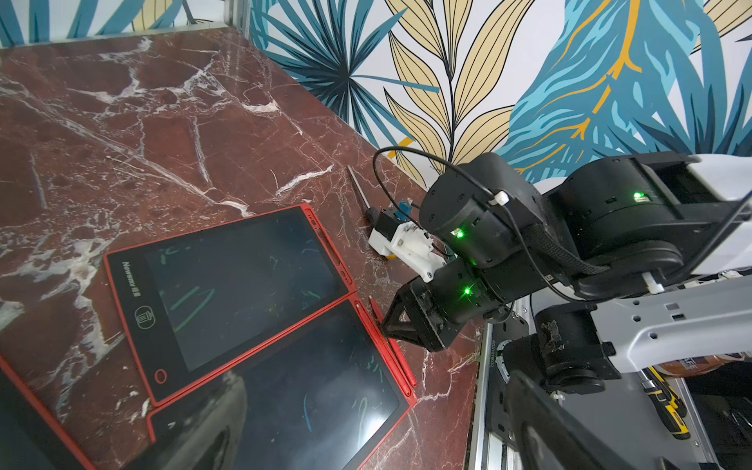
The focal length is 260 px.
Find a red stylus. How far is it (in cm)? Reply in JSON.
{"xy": [374, 306], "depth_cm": 36.2}
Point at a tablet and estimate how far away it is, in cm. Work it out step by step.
Location: (215, 289)
Edges: (196, 231), (257, 350)
Size in pixels = √((257 - 196)² + (350 - 231)²) = 134 px
Actual size ≈ 14.4 cm
Distance = focal length × actual size / size in pixels = 260 × 14.4 / 134 = 27.9 cm
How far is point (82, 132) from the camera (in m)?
0.30
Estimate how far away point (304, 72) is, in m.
0.60
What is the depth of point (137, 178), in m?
0.30
